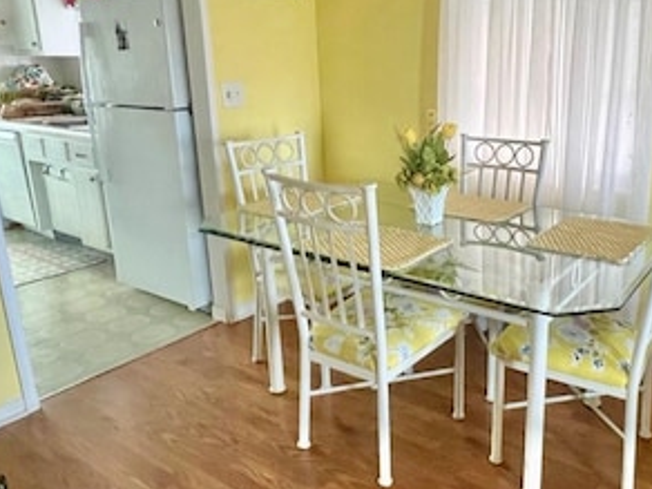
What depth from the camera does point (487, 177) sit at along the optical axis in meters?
2.65

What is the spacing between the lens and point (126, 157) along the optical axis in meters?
3.42

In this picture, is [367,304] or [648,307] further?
[367,304]

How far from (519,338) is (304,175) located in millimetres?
1552

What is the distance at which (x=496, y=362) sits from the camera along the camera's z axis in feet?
6.12

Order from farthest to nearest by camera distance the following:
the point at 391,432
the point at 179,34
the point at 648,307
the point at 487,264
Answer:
the point at 179,34
the point at 391,432
the point at 487,264
the point at 648,307

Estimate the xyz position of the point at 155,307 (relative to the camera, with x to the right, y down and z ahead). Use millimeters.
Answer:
(-874, 326, 3533)

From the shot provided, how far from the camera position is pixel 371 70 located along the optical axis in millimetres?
3156

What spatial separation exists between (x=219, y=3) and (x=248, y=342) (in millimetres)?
1655

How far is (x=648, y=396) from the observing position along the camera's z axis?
1.95m

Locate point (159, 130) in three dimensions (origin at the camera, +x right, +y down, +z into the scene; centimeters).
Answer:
(-78, -58, 315)

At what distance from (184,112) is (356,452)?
1.85 metres

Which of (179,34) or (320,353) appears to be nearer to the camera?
(320,353)

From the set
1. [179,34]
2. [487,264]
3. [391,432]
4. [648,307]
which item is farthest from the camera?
[179,34]

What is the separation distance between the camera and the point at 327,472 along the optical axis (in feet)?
6.79

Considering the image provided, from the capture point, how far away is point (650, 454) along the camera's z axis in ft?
6.24

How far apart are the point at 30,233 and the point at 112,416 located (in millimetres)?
3091

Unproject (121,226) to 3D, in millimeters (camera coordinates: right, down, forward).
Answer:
(-1097, -121, 3677)

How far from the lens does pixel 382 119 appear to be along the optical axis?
3.18m

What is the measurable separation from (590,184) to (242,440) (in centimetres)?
172

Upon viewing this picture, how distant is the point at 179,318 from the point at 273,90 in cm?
131

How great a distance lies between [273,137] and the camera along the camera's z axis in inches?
122

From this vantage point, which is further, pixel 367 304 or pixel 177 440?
pixel 177 440
